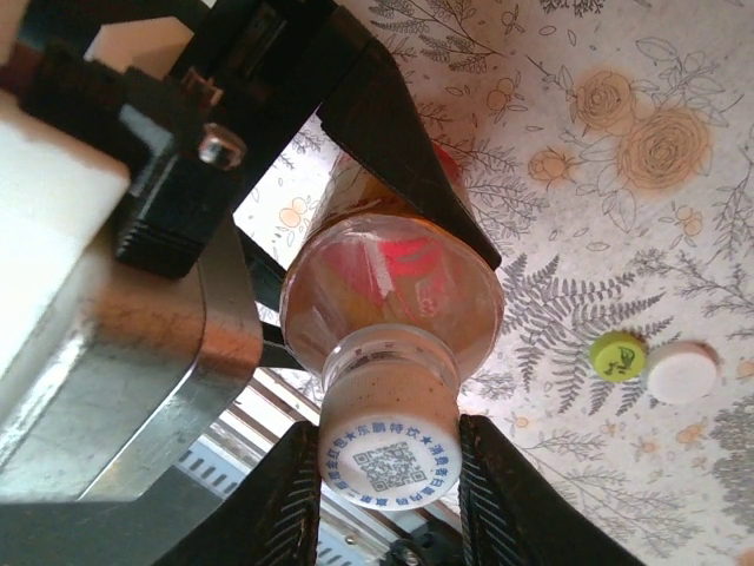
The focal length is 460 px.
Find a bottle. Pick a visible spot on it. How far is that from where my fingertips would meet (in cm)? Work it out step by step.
Where the fingertips would meet: pixel (388, 441), depth ≈ 9.6 cm
Bottle: pixel (391, 305), depth ≈ 12.0 cm
Forward = object depth - fingertip depth = 12.0 - 9.6 = 2.4 cm
Right of the fingertips ≈ 0.1 cm
Down from the fingertips ≈ -2.7 cm
Straight-line distance = √(forward² + right² + down²) = √(2.4² + 0.1² + (-2.7)²) = 3.6 cm
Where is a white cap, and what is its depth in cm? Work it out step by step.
Position in the image: (681, 372)
Opposite edges: (646, 373), (718, 373)
Span in the image = 718 - 646 = 72 px
Actual span ≈ 4.1 cm
Depth = focal length · actual span / span in the image = 460 · 4.1 / 72 = 26.2 cm
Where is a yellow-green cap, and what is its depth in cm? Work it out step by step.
Position in the image: (616, 354)
Opposite edges: (612, 333), (624, 380)
Span in the image = √((624 - 612)² + (380 - 333)²) = 49 px
Actual span ≈ 3.1 cm
Depth = focal length · actual span / span in the image = 460 · 3.1 / 49 = 29.1 cm
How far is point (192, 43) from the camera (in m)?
0.09
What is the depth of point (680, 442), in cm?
30.7
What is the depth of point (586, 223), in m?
0.25
